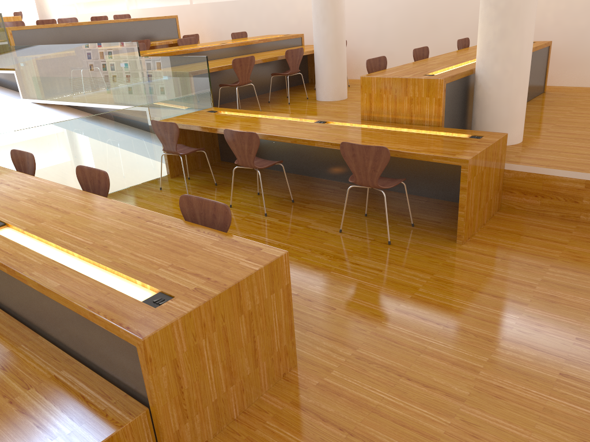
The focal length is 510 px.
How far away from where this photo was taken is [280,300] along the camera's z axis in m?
2.23

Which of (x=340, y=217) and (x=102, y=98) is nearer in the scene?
(x=340, y=217)

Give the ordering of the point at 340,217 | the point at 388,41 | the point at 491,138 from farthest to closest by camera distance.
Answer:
the point at 388,41, the point at 340,217, the point at 491,138

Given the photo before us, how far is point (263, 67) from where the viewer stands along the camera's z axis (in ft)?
25.2

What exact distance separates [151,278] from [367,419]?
105cm

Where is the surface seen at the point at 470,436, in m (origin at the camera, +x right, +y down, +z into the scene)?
(0.68, 0.83, 1.97)

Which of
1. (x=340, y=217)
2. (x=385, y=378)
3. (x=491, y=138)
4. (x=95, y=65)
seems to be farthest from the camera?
(x=95, y=65)

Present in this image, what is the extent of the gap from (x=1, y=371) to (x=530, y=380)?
87.6 inches

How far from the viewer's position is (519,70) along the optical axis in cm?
409

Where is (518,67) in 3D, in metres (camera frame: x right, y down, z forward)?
(1.78, -1.23, 4.08)

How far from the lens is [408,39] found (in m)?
7.83

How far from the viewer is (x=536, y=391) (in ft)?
7.12

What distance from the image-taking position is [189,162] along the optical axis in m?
5.51

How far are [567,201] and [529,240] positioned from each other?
20.0 inches

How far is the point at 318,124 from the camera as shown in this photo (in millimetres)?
4517

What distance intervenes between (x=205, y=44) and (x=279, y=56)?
1314 mm

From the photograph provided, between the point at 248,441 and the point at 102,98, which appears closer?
the point at 248,441

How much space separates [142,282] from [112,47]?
5.14 m

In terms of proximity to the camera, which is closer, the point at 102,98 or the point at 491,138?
the point at 491,138

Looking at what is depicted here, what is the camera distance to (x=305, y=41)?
901cm

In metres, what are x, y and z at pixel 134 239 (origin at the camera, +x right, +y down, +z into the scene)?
(-0.76, 0.09, 2.43)

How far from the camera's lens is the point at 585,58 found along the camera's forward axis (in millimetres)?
6472

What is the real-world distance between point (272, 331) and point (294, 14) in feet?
25.9
